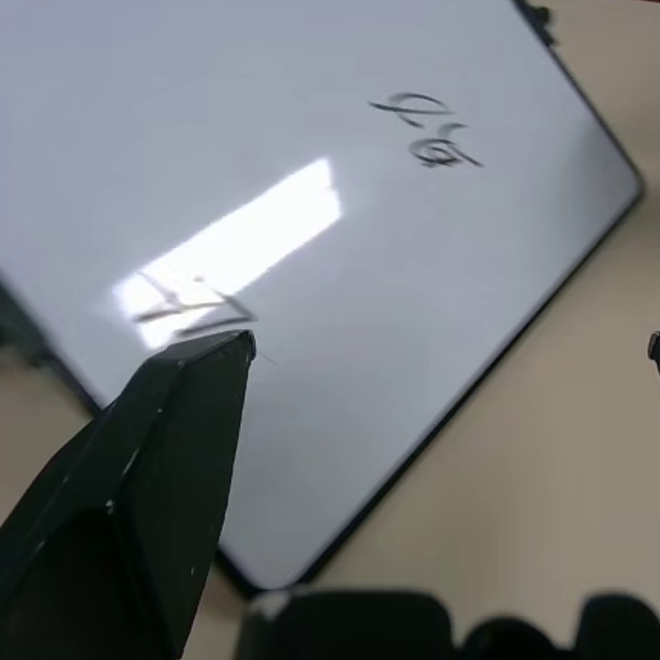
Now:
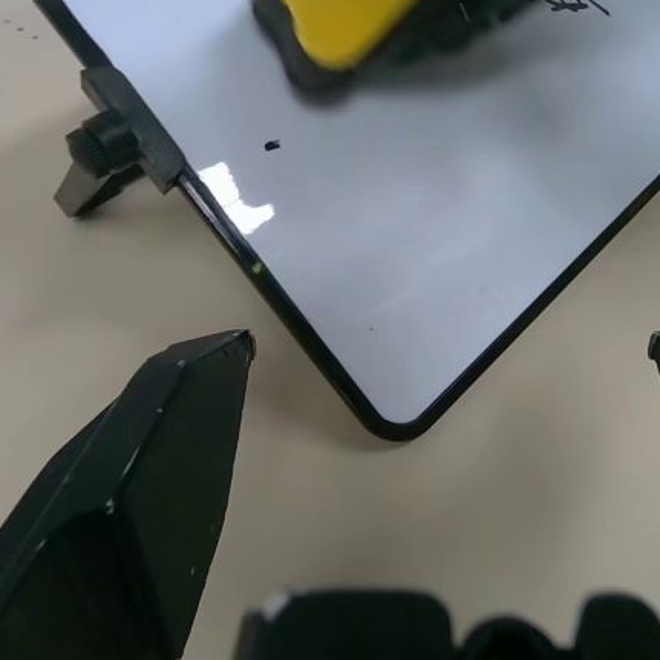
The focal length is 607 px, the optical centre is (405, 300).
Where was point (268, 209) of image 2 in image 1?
hidden
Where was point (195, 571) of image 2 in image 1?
on the gripper
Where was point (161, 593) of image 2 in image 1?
on the gripper
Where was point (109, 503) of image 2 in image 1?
on the gripper
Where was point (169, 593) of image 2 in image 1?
on the gripper
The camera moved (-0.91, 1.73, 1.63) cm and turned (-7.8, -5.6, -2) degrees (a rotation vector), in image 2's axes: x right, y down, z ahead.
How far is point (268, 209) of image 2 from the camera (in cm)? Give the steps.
Match in image 1: hidden, so can't triangulate
Estimated depth ≈ 15.6 cm
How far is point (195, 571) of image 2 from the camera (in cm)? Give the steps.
Match in image 1: it moves with the camera, so can't triangulate
Estimated depth ≈ 7.5 cm
